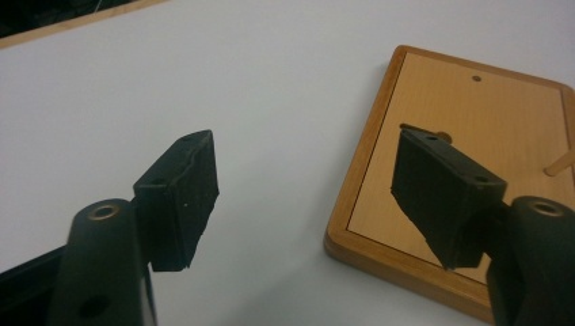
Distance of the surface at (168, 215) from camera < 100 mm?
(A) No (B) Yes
(B)
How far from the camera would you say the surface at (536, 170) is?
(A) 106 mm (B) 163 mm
(B)
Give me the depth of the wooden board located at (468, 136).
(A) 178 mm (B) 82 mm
(A)
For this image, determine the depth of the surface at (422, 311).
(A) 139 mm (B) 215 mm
(A)
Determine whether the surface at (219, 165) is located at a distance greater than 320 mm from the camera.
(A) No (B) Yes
(A)
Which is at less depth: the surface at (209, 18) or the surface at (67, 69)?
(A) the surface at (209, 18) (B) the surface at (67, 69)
(B)
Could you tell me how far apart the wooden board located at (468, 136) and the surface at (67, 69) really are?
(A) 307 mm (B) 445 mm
(A)
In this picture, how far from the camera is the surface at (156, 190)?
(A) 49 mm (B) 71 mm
(B)
